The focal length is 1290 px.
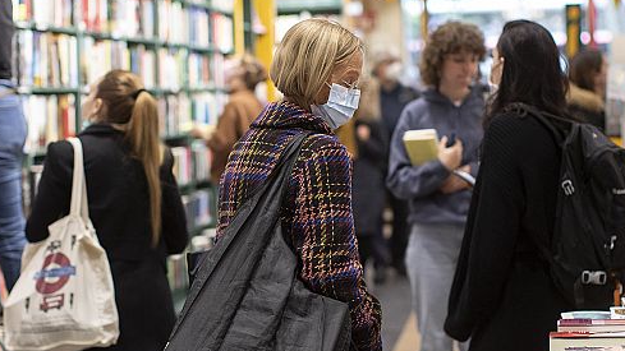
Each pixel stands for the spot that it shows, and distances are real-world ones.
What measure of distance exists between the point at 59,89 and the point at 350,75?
421cm

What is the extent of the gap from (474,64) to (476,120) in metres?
0.22

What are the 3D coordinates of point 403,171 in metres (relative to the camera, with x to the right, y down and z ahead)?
(0.35, -0.01, 5.01)

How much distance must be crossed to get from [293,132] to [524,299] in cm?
105

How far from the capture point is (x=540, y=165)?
3.50m

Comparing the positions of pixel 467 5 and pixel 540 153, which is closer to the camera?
pixel 540 153

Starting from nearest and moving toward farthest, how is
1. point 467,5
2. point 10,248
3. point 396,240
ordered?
point 10,248 → point 396,240 → point 467,5

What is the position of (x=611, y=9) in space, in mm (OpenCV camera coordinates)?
(4655, -2586, 20166)

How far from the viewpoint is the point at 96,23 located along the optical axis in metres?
7.59

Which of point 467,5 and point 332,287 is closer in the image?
point 332,287

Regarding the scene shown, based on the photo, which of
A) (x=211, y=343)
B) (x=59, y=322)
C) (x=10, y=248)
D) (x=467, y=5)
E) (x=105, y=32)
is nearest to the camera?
(x=211, y=343)

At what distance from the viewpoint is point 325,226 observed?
2705 millimetres

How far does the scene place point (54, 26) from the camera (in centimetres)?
672

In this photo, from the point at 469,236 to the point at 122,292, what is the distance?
1224 millimetres

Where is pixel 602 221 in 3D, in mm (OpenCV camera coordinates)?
(776, 123, 3458)

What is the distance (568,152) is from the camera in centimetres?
345

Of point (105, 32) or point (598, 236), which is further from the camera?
point (105, 32)

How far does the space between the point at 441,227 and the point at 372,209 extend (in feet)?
17.4

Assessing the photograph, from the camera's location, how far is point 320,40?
2.85 metres

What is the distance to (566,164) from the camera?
3.44 meters

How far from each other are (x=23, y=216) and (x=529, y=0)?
1638 centimetres

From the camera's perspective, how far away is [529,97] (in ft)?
11.8

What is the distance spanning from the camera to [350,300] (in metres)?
2.73
